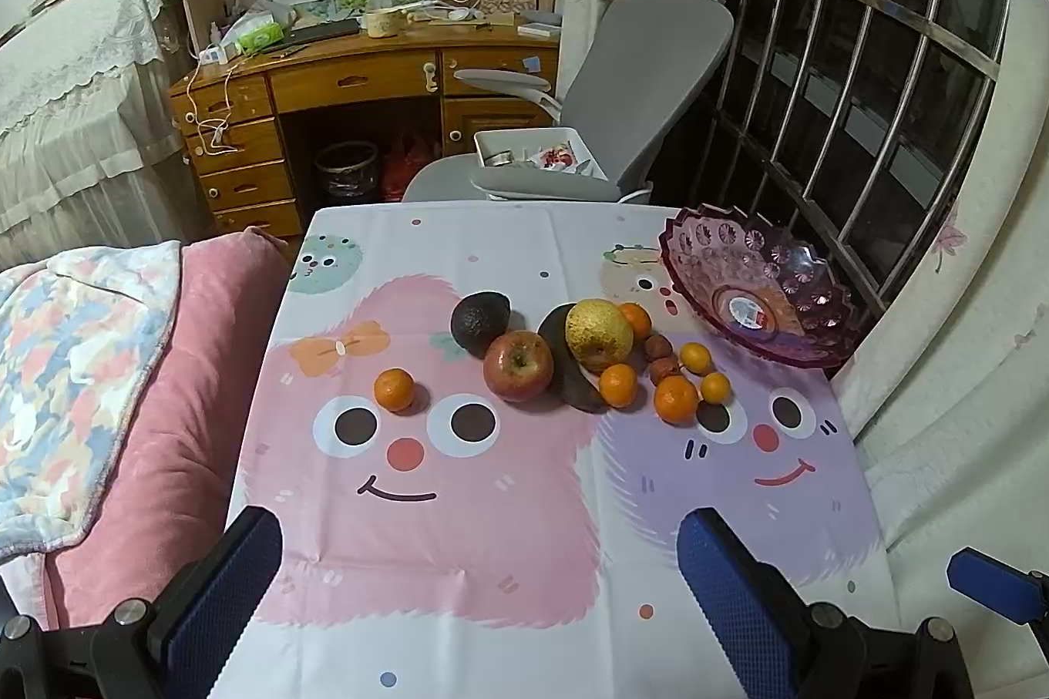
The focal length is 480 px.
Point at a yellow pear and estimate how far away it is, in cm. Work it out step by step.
Position in the image: (599, 333)
Endpoints: (583, 300), (612, 364)
Size in the image = √((612 − 583)² + (364 − 300)²) = 70 px
Actual size ≈ 6.8 cm
Depth = focal length × actual size / size in the image = 480 × 6.8 / 70 = 46.6 cm
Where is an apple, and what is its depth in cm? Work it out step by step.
Position in the image: (517, 367)
Endpoints: (482, 366), (553, 366)
Size in the image = 553 − 482 = 71 px
Actual size ≈ 6.5 cm
Depth = focal length × actual size / size in the image = 480 × 6.5 / 71 = 43.9 cm
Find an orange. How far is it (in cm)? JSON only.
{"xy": [676, 399], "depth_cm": 42.3}
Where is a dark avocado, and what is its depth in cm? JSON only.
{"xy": [479, 319], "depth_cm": 45.7}
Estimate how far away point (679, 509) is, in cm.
39.3
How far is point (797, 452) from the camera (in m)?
0.419
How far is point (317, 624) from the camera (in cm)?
33.8
